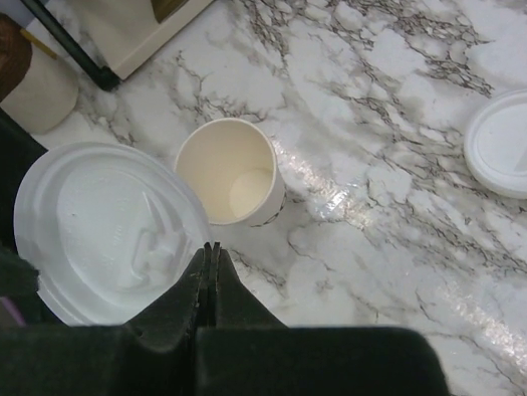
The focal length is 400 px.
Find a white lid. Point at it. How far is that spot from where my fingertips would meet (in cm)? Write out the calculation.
Where the fingertips would meet: pixel (213, 257), depth ≈ 14.9 cm
White lid: pixel (506, 133), depth ≈ 32.5 cm
Ahead = object depth - fingertip depth = 32.5 - 14.9 = 17.6 cm
Right of the fingertips ≈ 23.7 cm
Down from the fingertips ≈ -8.0 cm
Total distance = √(ahead² + right² + down²) = √(17.6² + 23.7² + (-8.0)²) = 30.6 cm
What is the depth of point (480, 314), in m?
0.334
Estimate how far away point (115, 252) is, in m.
0.171
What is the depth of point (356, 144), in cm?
39.5
